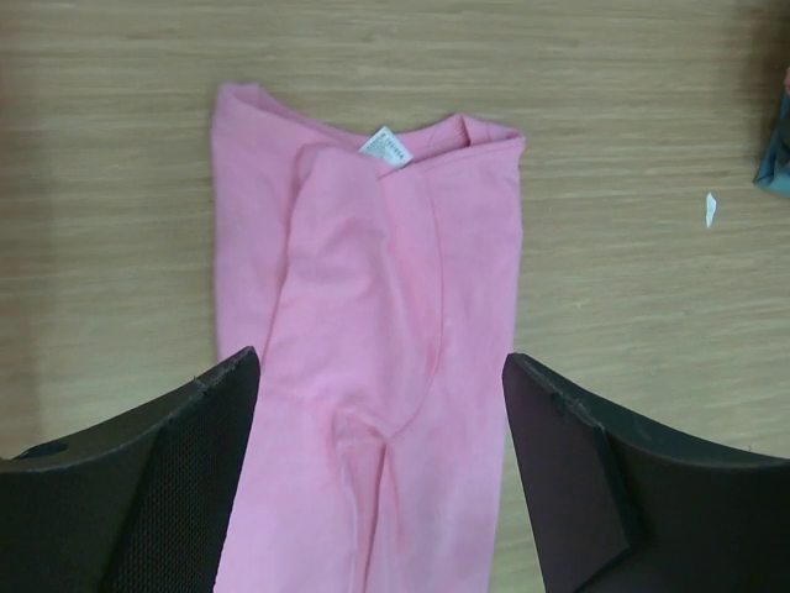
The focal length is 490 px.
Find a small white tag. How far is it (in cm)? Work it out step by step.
Position in the image: (385, 147)
Endpoints: (371, 137), (399, 167)
Span in pixels = √((399 - 371)² + (167 - 137)²) = 41 px
Real span ≈ 2.9 cm
Depth = focal length · real span / span in pixels = 490 · 2.9 / 41 = 34.7 cm
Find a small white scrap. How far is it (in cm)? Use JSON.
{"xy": [711, 204], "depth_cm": 41.7}
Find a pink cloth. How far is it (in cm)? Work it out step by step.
Position in the image: (368, 274)
Endpoints: (219, 338), (511, 338)
Span in pixels = 511 - 219 = 292 px
Real span ≈ 22.2 cm
Depth = focal length · real span / span in pixels = 490 · 22.2 / 292 = 37.3 cm
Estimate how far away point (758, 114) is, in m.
0.420
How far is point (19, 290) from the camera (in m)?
0.314
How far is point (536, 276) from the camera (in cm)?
38.9
